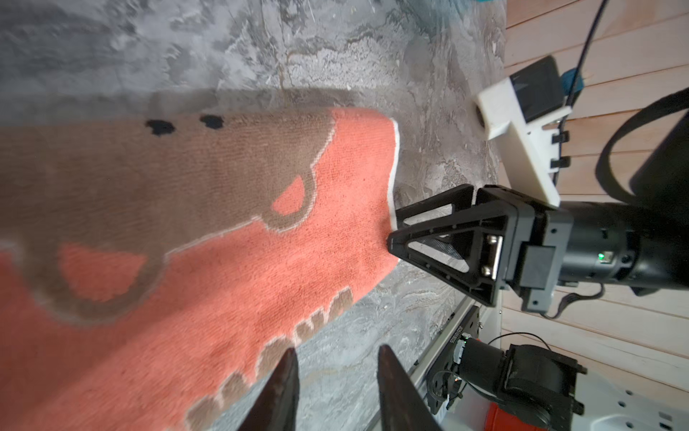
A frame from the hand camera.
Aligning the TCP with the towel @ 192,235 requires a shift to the left.
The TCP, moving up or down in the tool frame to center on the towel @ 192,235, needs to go 3.6 centimeters up.
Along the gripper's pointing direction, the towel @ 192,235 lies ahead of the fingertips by 3.0 centimeters.
